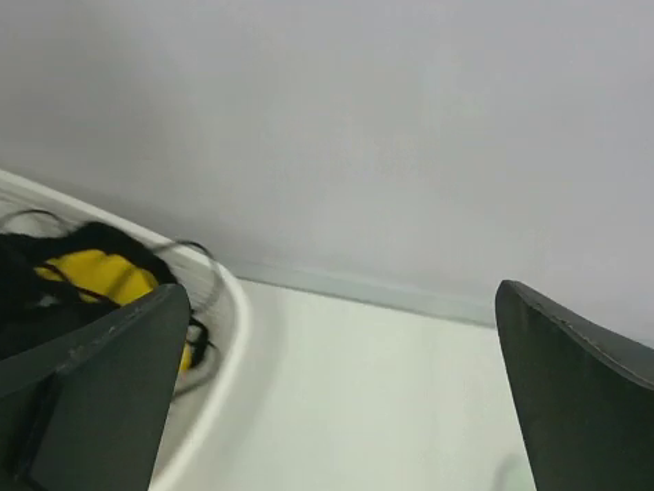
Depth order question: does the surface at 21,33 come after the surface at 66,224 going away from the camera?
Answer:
nope
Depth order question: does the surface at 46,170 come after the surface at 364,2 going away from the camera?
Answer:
yep
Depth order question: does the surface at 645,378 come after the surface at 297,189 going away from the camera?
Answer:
nope
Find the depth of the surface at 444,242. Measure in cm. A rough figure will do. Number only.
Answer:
55
